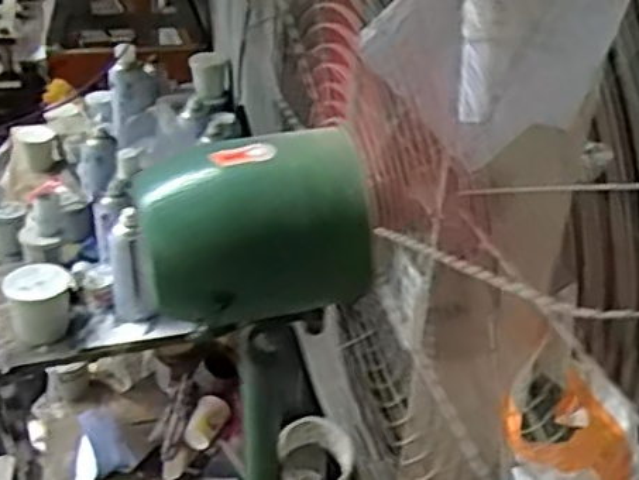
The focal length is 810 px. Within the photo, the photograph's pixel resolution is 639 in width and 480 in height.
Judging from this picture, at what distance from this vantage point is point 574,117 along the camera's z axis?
4.042 ft

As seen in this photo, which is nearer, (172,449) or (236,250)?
(236,250)

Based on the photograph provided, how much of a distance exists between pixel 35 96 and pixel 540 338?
124.5 cm

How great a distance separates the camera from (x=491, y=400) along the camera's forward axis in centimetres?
145.9

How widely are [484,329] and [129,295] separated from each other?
0.61 m

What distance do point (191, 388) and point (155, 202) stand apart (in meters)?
1.05

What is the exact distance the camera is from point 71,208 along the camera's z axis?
1.42 m

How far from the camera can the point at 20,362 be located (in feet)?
3.95

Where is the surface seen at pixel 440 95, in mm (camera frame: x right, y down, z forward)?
(164, -196, 1092)

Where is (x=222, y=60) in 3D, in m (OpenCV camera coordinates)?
(-0.214, -0.395, 1.797)

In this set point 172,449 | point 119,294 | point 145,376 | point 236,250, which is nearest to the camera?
point 236,250

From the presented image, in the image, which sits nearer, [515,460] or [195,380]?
[515,460]

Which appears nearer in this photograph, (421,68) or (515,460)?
(421,68)

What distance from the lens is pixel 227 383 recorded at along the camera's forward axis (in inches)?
63.07

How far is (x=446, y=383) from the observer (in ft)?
4.80

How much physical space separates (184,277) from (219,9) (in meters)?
1.31

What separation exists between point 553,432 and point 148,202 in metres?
1.02

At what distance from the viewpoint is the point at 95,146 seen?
1.43m

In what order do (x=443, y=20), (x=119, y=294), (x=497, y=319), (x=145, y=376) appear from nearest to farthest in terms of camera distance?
(x=443, y=20) → (x=119, y=294) → (x=497, y=319) → (x=145, y=376)

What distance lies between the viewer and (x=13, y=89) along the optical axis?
1868 millimetres

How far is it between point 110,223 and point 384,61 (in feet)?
1.55

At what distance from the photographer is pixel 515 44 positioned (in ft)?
3.61

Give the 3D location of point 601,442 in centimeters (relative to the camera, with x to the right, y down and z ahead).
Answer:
(44.8, 32.2, 127.4)
